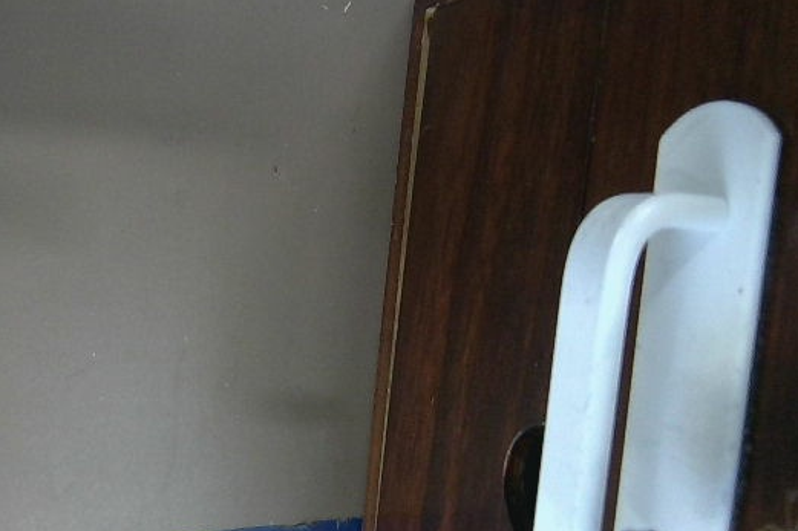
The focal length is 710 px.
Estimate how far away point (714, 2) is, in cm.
16.3
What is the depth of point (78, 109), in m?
0.250
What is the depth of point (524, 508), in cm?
21.6
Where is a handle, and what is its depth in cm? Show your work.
Position in the image: (703, 222)
Edges: (552, 370), (745, 395)
Size in pixels = √((745 − 552)² + (395 − 370)²) = 195 px
Actual size ≈ 4.0 cm
Depth = focal length × actual size / size in pixels = 710 × 4.0 / 195 = 14.6 cm
